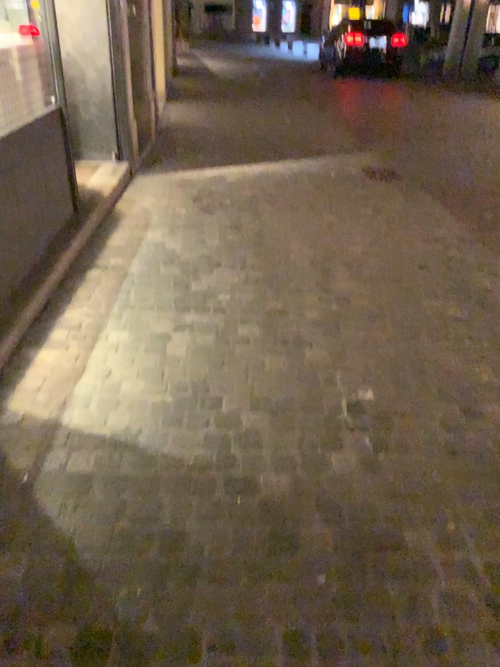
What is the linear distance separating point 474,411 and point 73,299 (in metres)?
1.97

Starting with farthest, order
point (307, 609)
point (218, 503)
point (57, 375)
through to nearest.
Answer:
point (57, 375) → point (218, 503) → point (307, 609)

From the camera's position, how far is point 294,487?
1788 mm

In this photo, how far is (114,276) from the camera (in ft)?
10.3

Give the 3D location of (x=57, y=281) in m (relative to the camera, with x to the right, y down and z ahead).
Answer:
(-1.04, -0.24, 3.01)

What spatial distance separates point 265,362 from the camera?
244 cm

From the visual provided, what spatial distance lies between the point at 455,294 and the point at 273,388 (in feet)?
4.97

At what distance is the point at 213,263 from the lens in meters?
3.41

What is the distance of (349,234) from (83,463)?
278 cm

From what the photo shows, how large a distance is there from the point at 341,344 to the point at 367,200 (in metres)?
2.56

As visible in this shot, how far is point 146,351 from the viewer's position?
8.02 ft

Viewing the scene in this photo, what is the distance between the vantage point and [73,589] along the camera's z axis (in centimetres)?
141

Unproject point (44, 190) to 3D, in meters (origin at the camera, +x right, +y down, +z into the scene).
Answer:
(-1.17, -0.78, 3.16)

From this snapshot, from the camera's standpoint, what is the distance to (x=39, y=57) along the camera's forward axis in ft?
10.9

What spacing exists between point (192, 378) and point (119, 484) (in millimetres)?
639

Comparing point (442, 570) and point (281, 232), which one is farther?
point (281, 232)

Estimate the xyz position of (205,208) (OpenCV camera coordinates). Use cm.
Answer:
(-34, -93, 436)

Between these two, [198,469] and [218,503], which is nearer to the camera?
[218,503]

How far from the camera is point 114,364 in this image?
2.33m

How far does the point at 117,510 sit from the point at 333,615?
68 centimetres

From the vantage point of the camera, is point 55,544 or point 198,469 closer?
point 55,544

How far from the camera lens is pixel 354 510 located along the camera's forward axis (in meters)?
1.71

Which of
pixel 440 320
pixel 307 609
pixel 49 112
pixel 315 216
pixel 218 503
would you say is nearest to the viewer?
pixel 307 609
